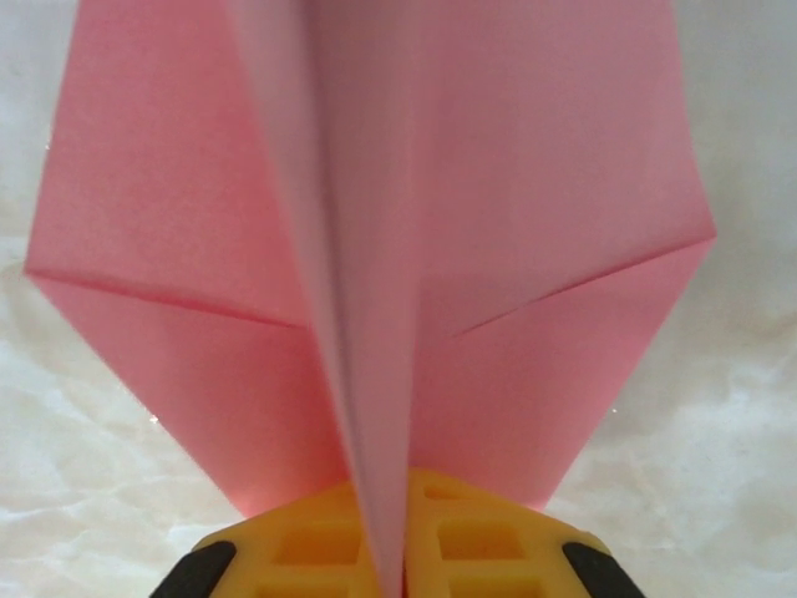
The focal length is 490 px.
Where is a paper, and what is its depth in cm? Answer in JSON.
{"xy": [436, 204], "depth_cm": 8.0}
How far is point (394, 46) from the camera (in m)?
0.07
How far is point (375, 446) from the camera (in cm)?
9.3
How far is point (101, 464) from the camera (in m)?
0.10
